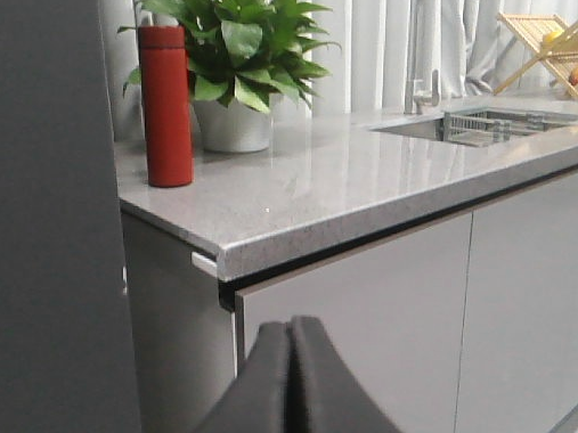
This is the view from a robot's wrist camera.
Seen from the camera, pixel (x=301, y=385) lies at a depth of 8.9 cm.
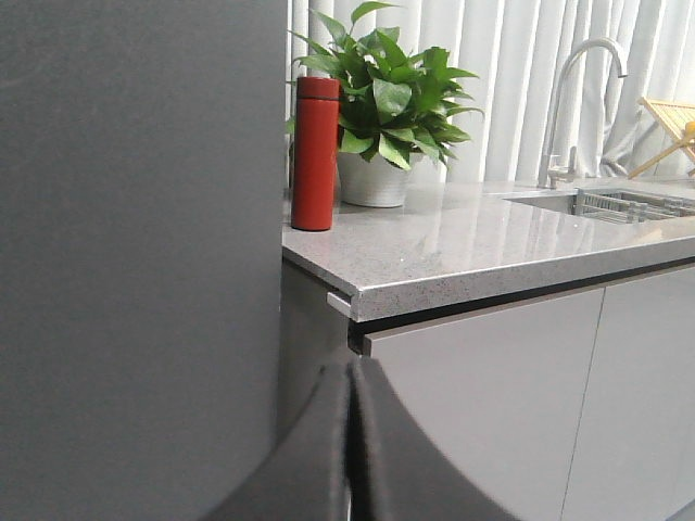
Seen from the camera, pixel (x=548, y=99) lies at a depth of 157.5 cm.
